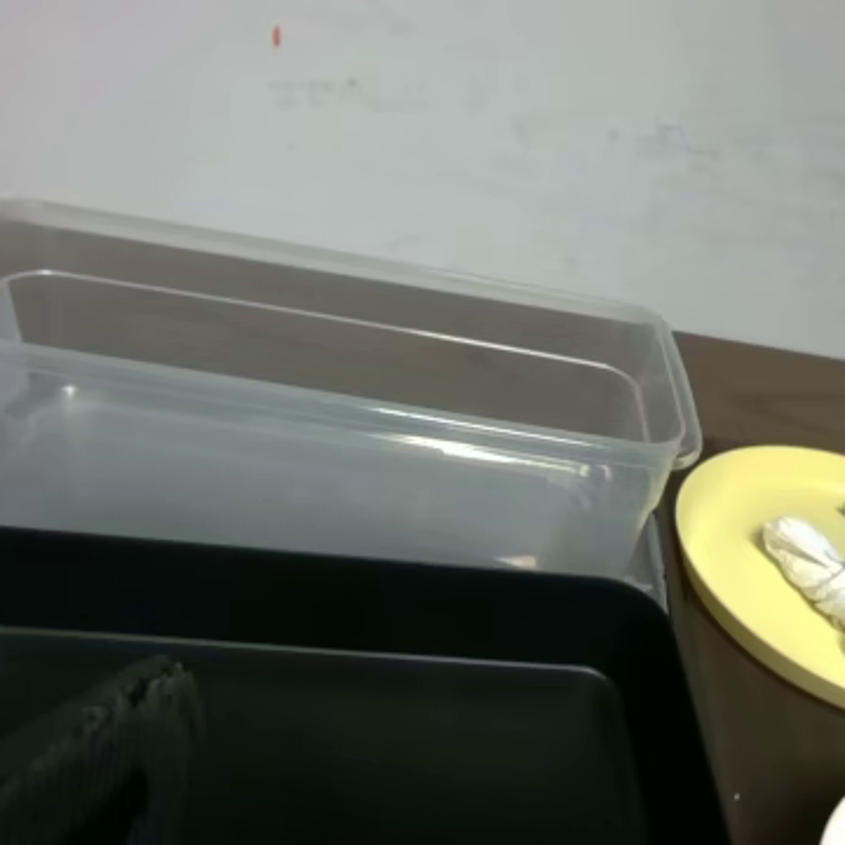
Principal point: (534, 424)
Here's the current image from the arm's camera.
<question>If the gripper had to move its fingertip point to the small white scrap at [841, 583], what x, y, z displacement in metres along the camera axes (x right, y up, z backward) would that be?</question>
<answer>[0.137, -0.038, -0.245]</answer>
